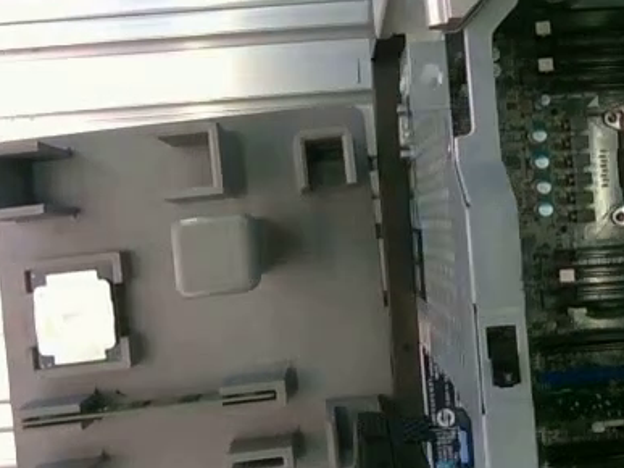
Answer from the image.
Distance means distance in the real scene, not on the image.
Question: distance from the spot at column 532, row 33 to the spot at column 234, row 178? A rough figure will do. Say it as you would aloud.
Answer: Seven inches.

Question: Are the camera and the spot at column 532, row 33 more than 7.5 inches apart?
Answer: Yes.

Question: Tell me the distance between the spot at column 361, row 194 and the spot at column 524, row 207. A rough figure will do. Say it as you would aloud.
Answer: Four inches.

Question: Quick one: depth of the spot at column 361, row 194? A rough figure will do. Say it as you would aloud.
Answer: Fifteen inches.

